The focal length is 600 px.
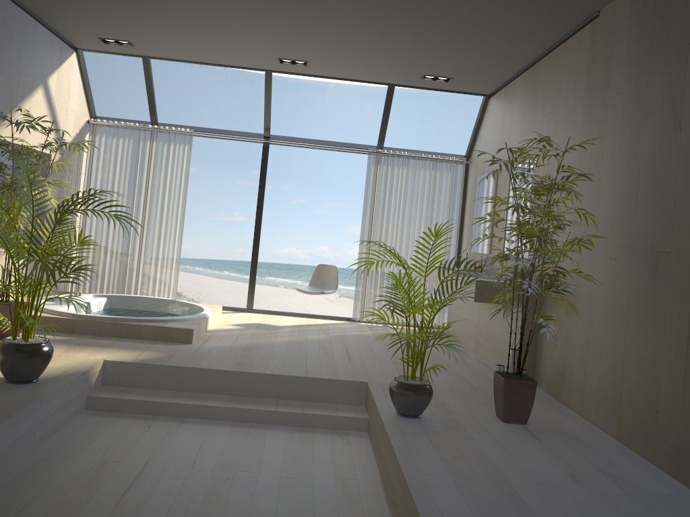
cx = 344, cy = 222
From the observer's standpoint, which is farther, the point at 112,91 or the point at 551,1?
the point at 112,91

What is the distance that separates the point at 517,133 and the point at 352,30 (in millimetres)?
1861

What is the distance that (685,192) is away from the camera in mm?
3011

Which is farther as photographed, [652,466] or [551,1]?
[551,1]

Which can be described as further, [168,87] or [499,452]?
[168,87]

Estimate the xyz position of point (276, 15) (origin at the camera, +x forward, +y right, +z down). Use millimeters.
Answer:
(4875, -559, -1693)

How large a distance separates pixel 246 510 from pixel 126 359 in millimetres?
1886

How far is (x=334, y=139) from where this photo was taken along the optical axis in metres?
17.5

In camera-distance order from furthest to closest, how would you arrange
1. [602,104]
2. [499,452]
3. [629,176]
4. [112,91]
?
[112,91] → [602,104] → [629,176] → [499,452]

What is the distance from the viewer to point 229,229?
17.1 meters

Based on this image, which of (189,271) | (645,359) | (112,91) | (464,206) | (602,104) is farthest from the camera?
(189,271)

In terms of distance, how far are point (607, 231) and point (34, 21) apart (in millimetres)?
5177

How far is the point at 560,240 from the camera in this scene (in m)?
4.44

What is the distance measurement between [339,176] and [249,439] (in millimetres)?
14170

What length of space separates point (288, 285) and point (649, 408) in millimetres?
14667

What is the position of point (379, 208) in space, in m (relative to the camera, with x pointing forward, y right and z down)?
(7.15, 0.42, -0.17)

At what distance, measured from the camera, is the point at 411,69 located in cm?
601

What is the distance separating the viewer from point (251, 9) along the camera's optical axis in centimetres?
480

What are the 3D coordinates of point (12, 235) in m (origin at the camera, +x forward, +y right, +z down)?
(4.36, -2.43, 0.10)

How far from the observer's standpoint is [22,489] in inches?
106

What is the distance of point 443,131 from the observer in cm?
1726

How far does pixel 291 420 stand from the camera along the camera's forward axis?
3912 mm

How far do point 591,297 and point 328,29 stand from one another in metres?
3.01
